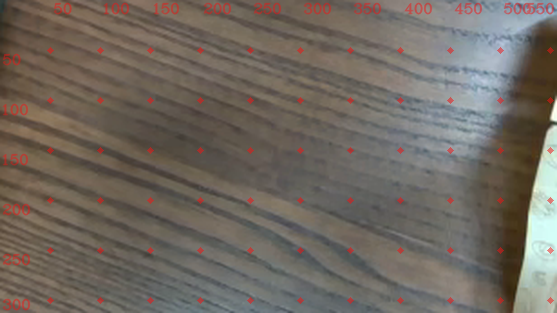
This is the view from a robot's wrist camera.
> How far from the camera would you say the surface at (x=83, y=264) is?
The depth is 0.193 metres.
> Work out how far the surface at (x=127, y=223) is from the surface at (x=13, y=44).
Straight line: 0.067 metres.
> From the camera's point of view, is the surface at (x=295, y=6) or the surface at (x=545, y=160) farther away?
The surface at (x=295, y=6), I'd say.
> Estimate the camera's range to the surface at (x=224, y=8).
Close to 0.172 metres.
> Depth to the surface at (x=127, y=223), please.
The camera is 0.188 metres from the surface at (x=127, y=223).
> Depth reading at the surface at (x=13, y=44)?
0.185 metres, roughly.
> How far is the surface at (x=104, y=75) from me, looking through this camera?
Its depth is about 0.182 metres.
